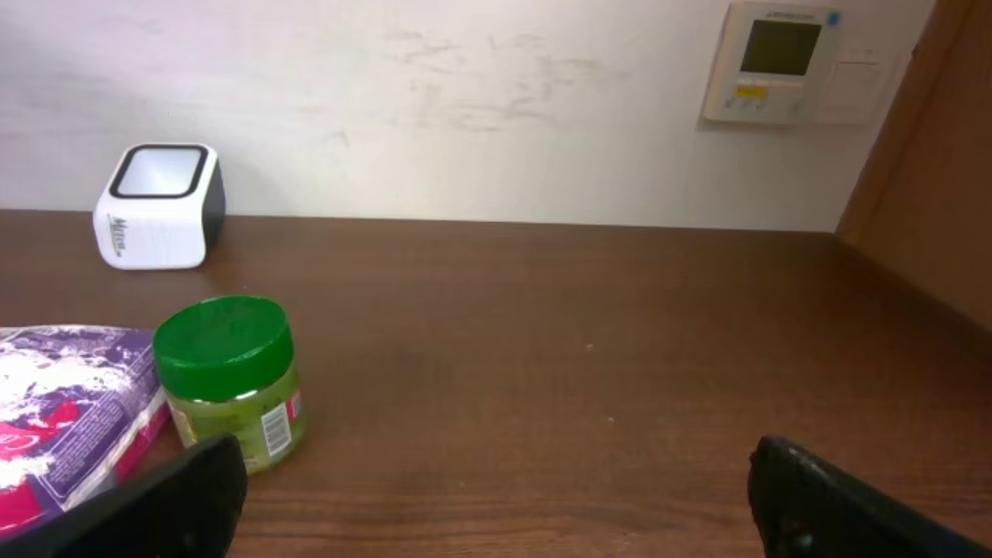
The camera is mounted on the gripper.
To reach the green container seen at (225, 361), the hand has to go left.
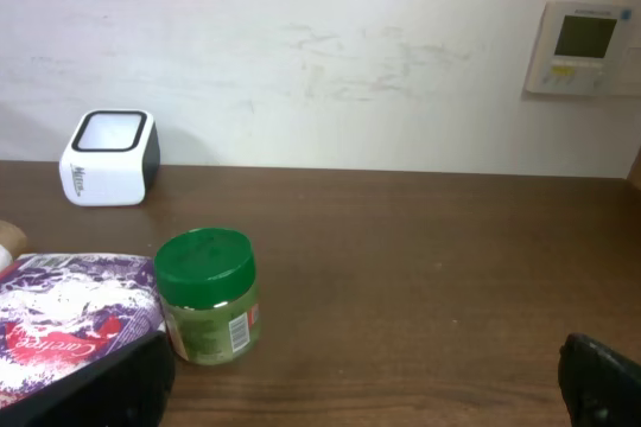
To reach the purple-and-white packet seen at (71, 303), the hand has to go left.
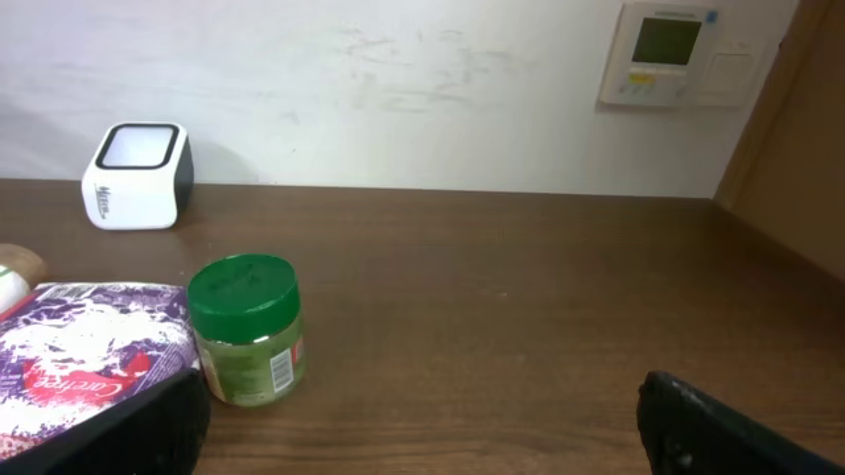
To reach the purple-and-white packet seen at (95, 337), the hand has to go left.
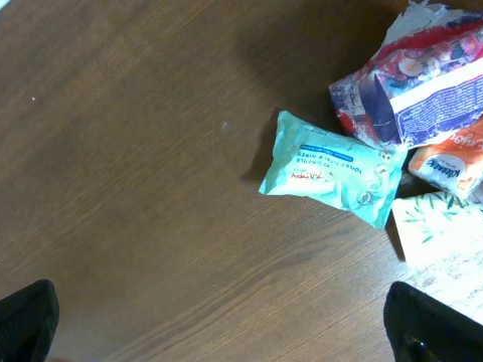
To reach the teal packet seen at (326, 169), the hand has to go right.
